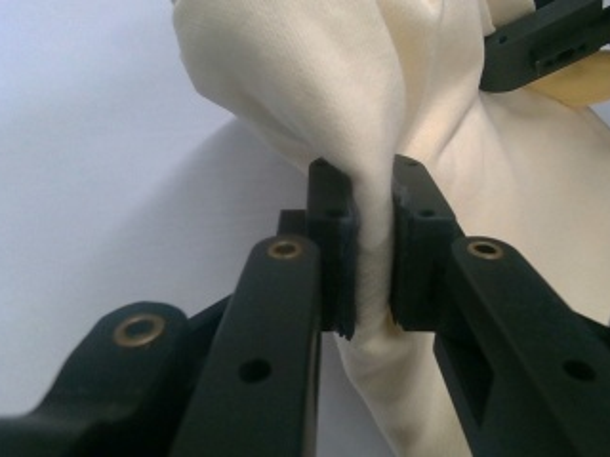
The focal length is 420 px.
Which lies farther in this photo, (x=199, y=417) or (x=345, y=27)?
(x=345, y=27)

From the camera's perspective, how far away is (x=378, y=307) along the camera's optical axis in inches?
3.86

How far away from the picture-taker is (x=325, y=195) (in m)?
0.095

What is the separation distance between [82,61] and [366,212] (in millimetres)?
157

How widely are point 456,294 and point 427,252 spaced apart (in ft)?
0.044

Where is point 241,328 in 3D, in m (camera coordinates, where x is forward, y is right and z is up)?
(0.061, -0.009, -0.015)

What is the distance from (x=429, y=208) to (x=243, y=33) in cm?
5.7

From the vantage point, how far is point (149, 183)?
0.165 m

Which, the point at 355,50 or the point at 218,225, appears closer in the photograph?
the point at 355,50

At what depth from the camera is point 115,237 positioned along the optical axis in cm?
15.3

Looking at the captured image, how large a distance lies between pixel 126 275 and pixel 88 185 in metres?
0.040

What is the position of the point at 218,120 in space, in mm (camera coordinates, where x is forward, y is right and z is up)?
(186, -38, 48)

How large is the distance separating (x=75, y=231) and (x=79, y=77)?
0.074 metres

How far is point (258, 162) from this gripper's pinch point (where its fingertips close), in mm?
82

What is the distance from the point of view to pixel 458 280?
0.240 feet

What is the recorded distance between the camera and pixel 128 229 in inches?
6.09

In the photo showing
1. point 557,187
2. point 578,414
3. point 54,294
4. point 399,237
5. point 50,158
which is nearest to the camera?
point 578,414

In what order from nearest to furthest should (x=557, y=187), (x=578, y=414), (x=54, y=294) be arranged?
(x=578, y=414)
(x=54, y=294)
(x=557, y=187)

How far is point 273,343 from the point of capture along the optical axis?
0.058 m

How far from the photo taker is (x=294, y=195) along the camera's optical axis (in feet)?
0.575

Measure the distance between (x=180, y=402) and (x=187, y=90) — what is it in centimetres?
15.8

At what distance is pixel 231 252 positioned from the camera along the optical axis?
0.158 m

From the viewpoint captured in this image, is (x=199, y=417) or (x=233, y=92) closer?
(x=199, y=417)

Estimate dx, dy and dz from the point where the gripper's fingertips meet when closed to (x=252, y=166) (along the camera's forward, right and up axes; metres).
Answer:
(0.071, -0.034, 0.022)

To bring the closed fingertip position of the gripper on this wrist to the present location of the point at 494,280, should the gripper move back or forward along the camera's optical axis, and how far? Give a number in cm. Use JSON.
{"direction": "back", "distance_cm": 3.9}

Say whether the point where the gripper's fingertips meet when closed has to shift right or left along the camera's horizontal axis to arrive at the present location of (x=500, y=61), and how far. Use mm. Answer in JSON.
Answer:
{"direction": "right", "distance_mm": 53}

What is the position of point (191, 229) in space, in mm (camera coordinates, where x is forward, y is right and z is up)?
(159, -42, 0)
